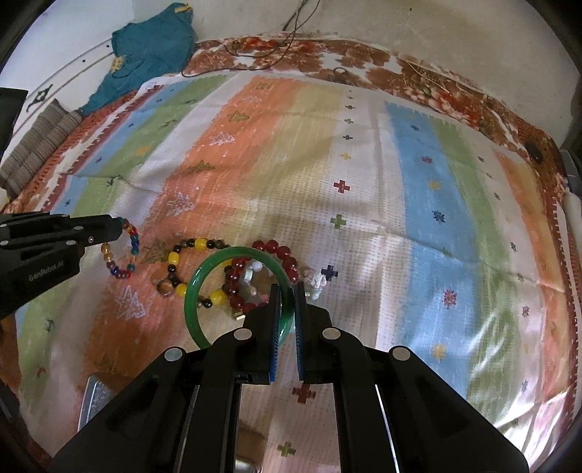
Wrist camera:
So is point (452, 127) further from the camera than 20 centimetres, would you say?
Yes.
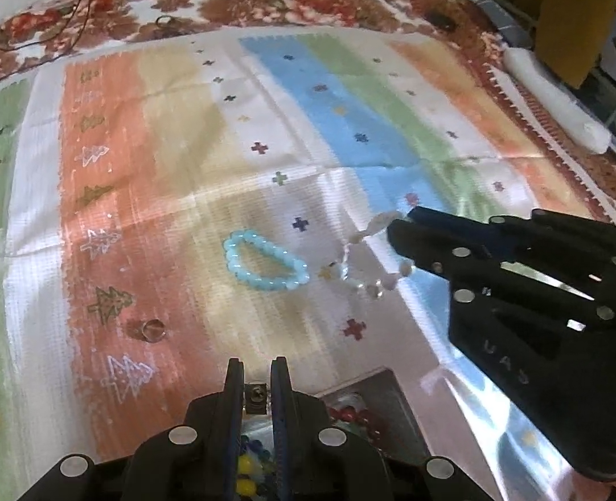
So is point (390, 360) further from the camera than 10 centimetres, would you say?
Yes.
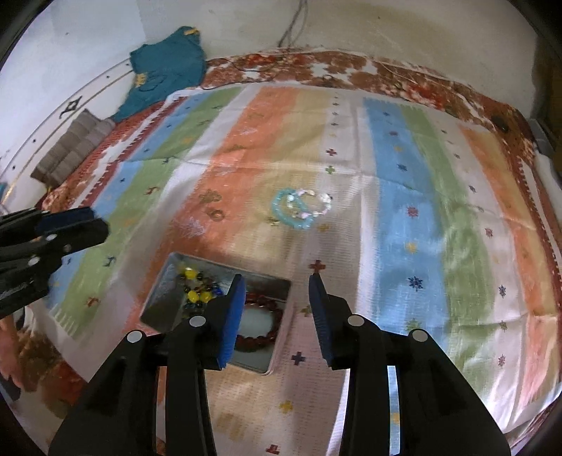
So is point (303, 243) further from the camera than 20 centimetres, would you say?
Yes.
